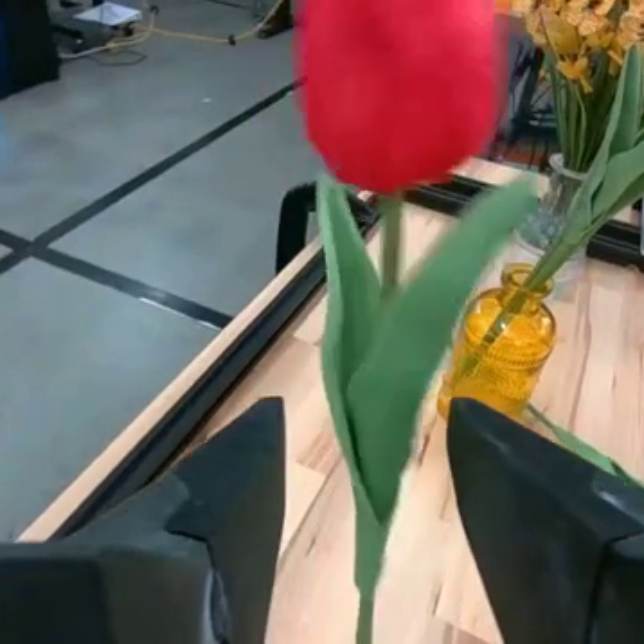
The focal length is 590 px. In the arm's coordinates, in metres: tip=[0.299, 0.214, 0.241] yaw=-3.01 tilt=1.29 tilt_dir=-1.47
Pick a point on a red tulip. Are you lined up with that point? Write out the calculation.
Red tulip: at (402, 69)
Where the gripper would land if it went straight down: below the image
Error right in the image: about -0.001 m
Error up in the image: about 0.019 m
Image right, in the arm's axes = (cos(yaw), sin(yaw)) = (cos(-3.01), sin(-3.01)) = (-0.991, -0.131)
Image up, in the arm's axes = (-sin(yaw), cos(yaw)) = (0.131, -0.991)
Move = error right * image right + error up * image up = -0.001 * (-0.991, -0.131) + 0.019 * (0.131, -0.991) = (0.003, -0.019) m
Goal = tip + move = (0.299, 0.214) + (0.003, -0.019) = (0.302, 0.195) m
Length of the move = sqrt(0.003^2 + (-0.019)^2) = 0.019 m
Lined up (within 0.02 m)? 0.019 < 0.02, so yes
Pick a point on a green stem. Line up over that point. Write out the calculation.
Green stem: at (389, 205)
Where the gripper would land if it went straight down: below the image
Error right in the image: about 0.002 m
Error up in the image: about 0.032 m
Image right, in the arm's axes = (cos(yaw), sin(yaw)) = (cos(-3.01), sin(-3.01)) = (-0.991, -0.131)
Image up, in the arm's axes = (-sin(yaw), cos(yaw)) = (0.131, -0.991)
Move = error right * image right + error up * image up = 0.002 * (-0.991, -0.131) + 0.032 * (0.131, -0.991) = (0.002, -0.032) m
Goal = tip + move = (0.299, 0.214) + (0.002, -0.032) = (0.301, 0.182) m
Length of the move = sqrt(0.002^2 + (-0.032)^2) = 0.032 m
Lined up already (within 0.02 m)? 0.032 >= 0.02, so no
